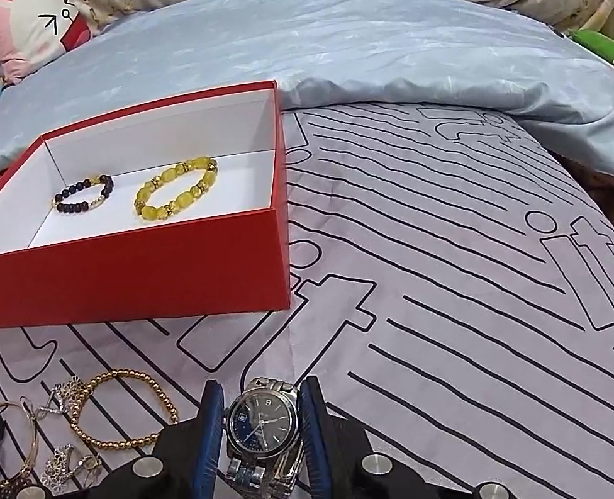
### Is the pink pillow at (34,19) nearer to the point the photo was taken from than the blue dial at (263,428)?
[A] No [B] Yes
[A] No

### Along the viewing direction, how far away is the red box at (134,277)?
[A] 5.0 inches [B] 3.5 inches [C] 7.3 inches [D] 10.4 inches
[C] 7.3 inches

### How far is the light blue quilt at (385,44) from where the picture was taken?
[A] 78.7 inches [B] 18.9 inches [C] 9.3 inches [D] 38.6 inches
[B] 18.9 inches

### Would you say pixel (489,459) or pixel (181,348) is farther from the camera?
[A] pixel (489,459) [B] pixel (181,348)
[B] pixel (181,348)

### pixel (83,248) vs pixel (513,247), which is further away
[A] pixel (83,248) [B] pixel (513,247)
[B] pixel (513,247)

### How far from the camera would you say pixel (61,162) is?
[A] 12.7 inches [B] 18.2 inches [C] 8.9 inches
[A] 12.7 inches

